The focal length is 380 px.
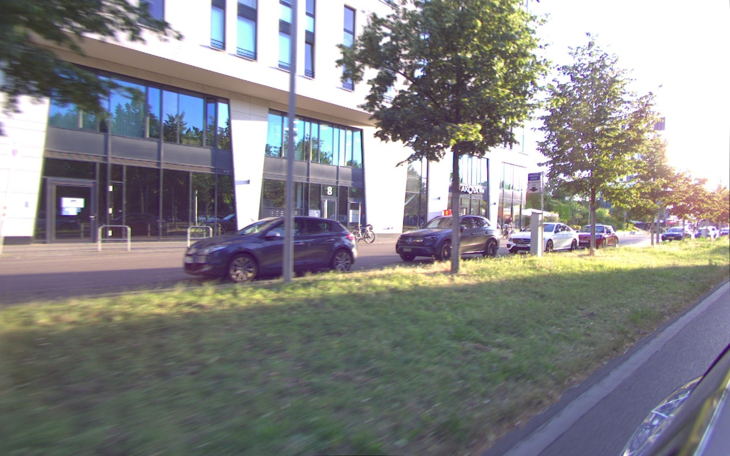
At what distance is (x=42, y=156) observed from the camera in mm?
14303

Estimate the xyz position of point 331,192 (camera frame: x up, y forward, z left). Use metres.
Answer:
(1.96, 24.91, 1.87)

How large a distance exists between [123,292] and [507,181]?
117ft

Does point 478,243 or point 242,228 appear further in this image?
point 478,243

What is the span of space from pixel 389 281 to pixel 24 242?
1459 cm

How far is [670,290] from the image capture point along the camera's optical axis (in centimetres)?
775

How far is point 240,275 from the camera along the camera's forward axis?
851cm

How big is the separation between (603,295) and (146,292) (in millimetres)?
8041

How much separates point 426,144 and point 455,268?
3.05 meters

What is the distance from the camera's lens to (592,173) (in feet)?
51.0

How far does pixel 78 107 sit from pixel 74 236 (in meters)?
11.7

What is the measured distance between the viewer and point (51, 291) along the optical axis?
269 inches

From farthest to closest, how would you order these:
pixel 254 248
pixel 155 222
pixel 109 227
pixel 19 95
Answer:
1. pixel 155 222
2. pixel 109 227
3. pixel 254 248
4. pixel 19 95

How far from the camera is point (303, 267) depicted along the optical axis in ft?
29.0

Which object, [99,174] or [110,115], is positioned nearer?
[110,115]

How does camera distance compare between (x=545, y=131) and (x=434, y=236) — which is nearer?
(x=434, y=236)

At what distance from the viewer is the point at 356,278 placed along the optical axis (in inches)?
314

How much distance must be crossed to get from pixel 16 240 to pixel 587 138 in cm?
2180

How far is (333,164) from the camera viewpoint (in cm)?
2323

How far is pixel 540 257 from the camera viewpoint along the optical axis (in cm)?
1218

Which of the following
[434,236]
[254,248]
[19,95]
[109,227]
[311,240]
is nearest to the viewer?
[19,95]

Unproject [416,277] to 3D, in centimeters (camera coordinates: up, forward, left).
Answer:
(-114, 833, -124)

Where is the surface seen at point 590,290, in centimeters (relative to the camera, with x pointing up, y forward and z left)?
(-119, 695, -425)
